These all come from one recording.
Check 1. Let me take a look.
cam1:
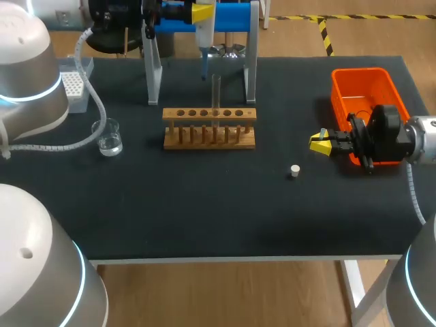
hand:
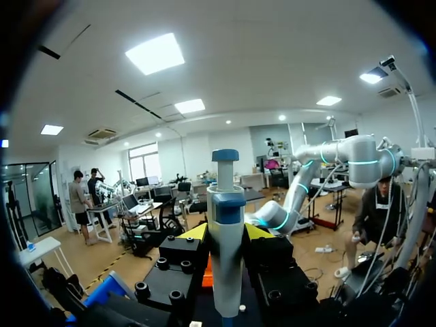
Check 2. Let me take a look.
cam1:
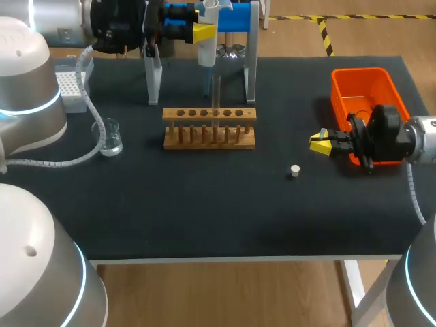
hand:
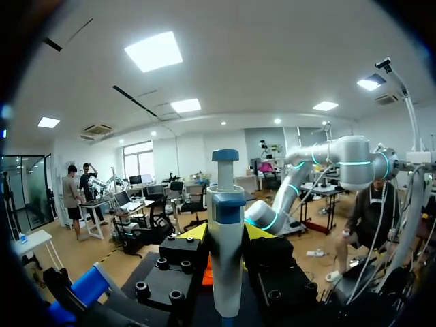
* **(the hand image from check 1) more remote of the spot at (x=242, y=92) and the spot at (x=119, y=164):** spot at (x=119, y=164)
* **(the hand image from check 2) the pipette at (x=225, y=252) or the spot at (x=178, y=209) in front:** pipette at (x=225, y=252)
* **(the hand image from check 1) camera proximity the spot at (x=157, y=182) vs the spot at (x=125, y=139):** spot at (x=125, y=139)
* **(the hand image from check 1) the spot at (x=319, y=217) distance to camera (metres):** 2.34
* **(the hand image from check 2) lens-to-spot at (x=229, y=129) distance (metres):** 5.38
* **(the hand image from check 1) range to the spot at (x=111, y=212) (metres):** 3.62
